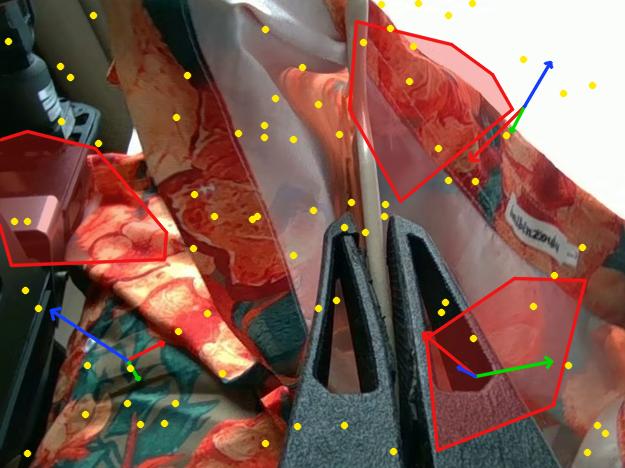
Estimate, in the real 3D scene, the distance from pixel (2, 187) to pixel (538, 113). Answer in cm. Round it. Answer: That's roughly 58 cm.
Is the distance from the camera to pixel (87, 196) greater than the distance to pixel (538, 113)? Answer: yep
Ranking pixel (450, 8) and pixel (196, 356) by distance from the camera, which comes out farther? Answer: Looks like pixel (450, 8).
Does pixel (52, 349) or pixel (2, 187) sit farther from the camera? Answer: Pixel (2, 187) lies farther out.
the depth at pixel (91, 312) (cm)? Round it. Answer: Maybe 43 cm.
